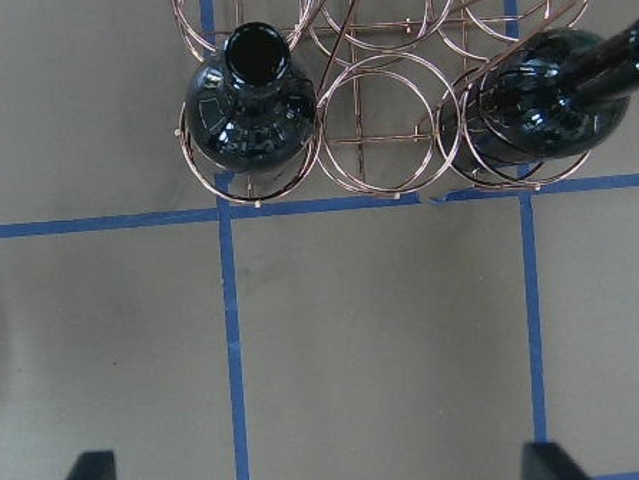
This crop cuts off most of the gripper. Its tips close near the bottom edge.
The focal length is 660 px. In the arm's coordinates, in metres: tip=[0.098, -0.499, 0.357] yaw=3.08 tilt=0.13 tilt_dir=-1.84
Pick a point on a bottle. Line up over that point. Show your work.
Bottle: pixel (251, 101)
Spot straight below the gripper: (271, 307)
Error right in the picture ≈ -0.014 m
Error up in the picture ≈ 0.114 m
Picture right, in the arm's axes = (cos(yaw), sin(yaw)) = (cos(3.08), sin(3.08)) = (-0.998, 0.062)
Picture up, in the arm's axes = (-sin(yaw), cos(yaw)) = (-0.062, -0.998)
Move = error right × picture right + error up × picture up = -0.014 × (-0.998, 0.062) + 0.114 × (-0.062, -0.998) = (0.007, -0.115) m
New position = tip + move = (0.098, -0.499) + (0.007, -0.115) = (0.105, -0.614) m
Distance to move = √(0.007² + (-0.115)²) = 0.115 m
Lined up to begin with (within 0.02 m)? 0.115 ≥ 0.02, so no
